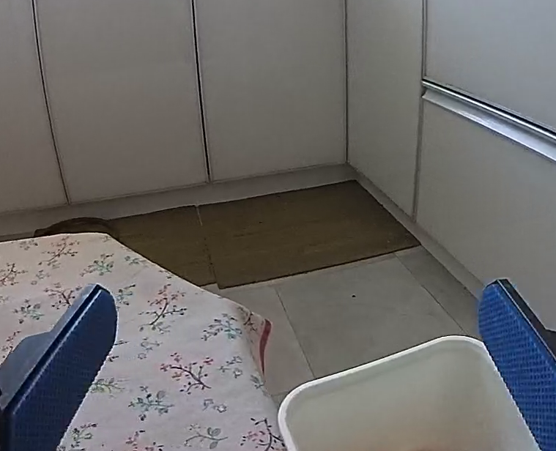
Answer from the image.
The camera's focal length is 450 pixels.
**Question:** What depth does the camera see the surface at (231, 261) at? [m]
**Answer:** 1.061 m

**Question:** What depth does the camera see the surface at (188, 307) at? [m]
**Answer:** 0.518 m

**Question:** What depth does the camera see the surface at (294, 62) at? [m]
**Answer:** 1.130 m

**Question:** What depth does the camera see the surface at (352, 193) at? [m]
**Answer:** 1.305 m

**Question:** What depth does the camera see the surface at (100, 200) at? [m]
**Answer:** 1.187 m

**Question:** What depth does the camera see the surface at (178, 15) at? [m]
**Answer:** 0.996 m

